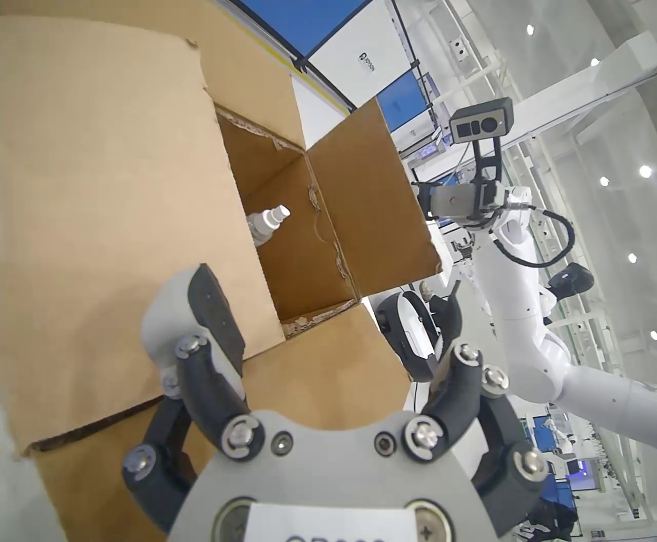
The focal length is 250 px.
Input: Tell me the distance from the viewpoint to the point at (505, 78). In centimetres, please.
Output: 488.1 cm.
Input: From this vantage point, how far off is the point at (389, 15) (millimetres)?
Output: 2403 mm.
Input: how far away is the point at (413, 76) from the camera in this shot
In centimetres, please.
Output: 351.8 cm.
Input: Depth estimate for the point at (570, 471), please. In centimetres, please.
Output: 371.7 cm.
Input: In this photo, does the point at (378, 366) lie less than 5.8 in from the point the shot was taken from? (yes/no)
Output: No.
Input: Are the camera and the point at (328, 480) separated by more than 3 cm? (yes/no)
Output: Yes.
